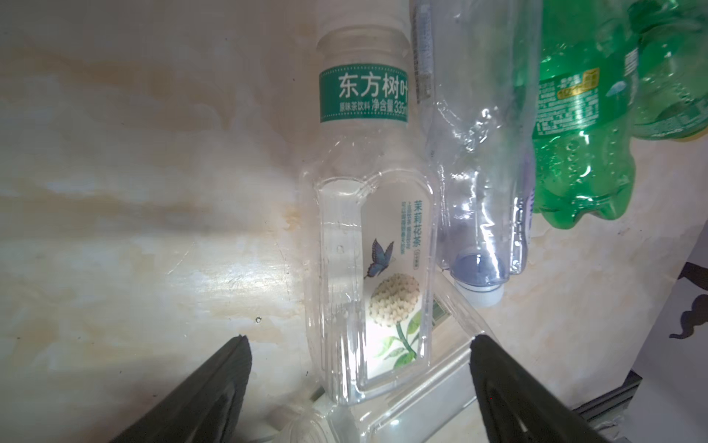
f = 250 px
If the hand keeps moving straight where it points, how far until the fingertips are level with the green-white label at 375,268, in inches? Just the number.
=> 0.7
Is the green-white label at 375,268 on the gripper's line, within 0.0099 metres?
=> no
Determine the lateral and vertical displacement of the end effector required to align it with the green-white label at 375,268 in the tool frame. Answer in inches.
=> right 0.3, up 0.9
